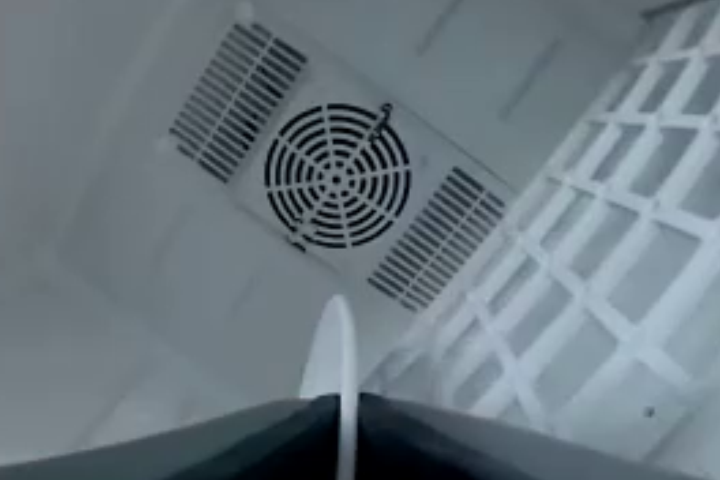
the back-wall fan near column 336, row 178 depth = 227 millimetres
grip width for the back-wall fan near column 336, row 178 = 83 millimetres
